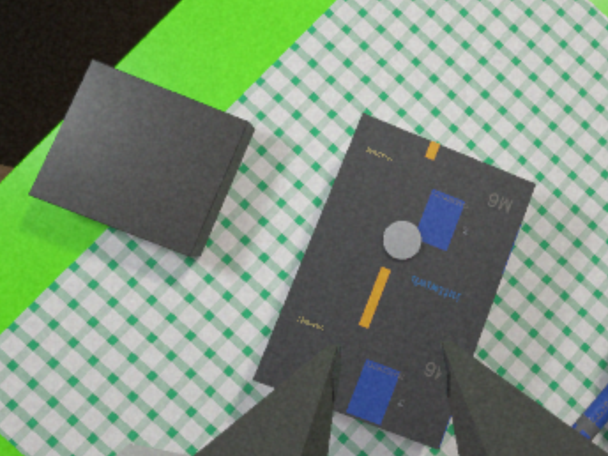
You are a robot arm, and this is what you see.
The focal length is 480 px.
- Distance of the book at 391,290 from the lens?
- It's roughly 0.290 m from the lens.
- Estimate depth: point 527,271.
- It's 0.310 m away.
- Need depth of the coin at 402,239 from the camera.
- Roughly 0.288 m from the viewpoint.
